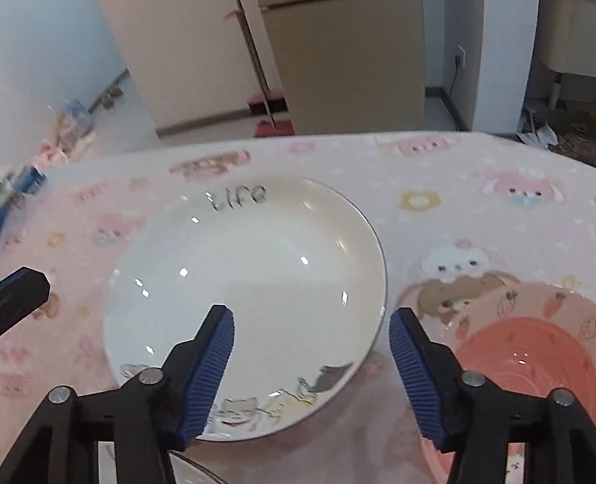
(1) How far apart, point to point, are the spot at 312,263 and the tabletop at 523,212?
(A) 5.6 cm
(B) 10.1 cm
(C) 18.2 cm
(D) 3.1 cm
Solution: C
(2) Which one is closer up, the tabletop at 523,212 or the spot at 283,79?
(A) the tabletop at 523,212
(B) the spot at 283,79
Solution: A
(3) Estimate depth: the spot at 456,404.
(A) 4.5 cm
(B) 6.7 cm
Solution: B
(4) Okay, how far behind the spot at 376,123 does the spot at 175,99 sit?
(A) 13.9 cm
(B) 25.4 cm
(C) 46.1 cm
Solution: C
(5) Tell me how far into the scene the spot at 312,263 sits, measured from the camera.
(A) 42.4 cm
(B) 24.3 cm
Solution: B
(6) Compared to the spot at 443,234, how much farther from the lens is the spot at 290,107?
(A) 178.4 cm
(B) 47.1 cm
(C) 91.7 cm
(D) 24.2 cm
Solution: C
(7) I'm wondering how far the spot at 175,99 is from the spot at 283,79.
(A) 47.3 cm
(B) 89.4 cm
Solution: B
